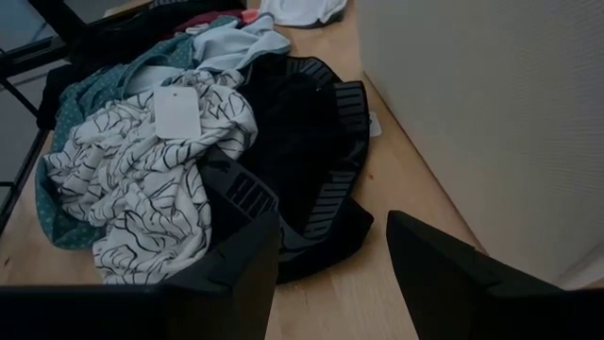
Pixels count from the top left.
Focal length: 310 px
Relative to where the hand is now, is the soft white cloth garment @ (125,176) left or right? left
how far forward must the claw go to be level with the soft white cloth garment @ (125,176)
Give it in centimeters. approximately 14.4 centimetres
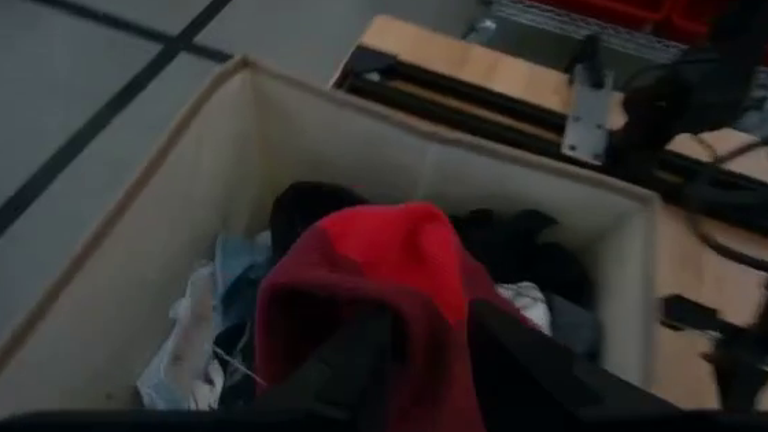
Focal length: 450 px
Relative to where the hand is now, is the box @ (268,132) left or right? left
how far forward must the claw go to be level with the box @ (268,132)
Give it in centimeters. approximately 24.1 centimetres
